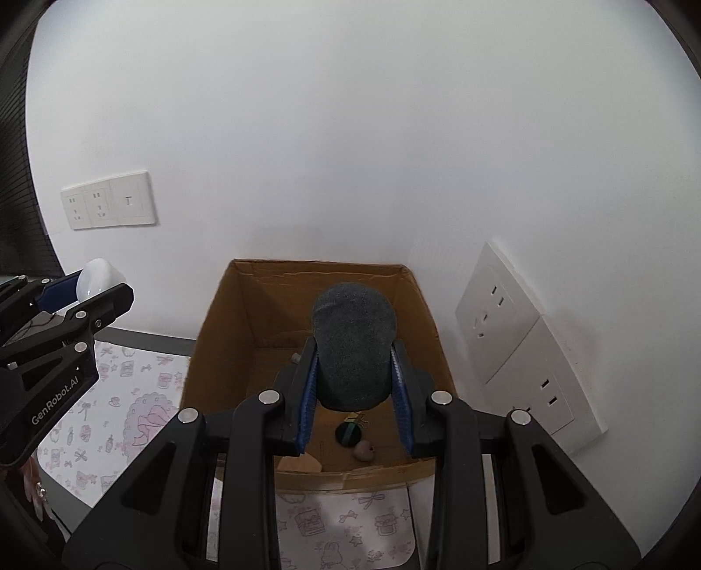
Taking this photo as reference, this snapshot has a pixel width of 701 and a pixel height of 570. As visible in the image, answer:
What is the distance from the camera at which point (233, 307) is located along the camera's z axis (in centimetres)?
37.9

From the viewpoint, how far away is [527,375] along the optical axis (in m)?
0.139

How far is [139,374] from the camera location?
402mm

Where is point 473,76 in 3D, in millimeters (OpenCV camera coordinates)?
(117, -194, 187)

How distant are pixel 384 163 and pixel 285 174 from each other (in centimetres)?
12.3

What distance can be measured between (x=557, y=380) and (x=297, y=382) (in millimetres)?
140

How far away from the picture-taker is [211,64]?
0.210 metres

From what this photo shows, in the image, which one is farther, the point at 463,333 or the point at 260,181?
the point at 260,181

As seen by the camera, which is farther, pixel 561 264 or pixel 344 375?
pixel 561 264

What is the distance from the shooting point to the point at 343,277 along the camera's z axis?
0.414 metres

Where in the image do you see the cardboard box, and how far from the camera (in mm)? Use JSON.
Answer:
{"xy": [205, 333], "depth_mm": 276}

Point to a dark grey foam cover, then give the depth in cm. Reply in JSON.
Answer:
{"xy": [354, 346], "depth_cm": 9.9}

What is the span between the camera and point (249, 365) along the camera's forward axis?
0.447m

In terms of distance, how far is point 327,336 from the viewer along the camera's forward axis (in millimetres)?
101

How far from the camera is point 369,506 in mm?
296

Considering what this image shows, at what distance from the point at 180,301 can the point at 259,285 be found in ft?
0.588

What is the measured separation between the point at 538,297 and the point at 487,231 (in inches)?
3.15

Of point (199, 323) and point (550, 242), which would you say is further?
point (199, 323)

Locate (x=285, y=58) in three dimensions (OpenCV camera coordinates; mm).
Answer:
(-75, -245, 222)

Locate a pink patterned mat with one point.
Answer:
(131, 394)
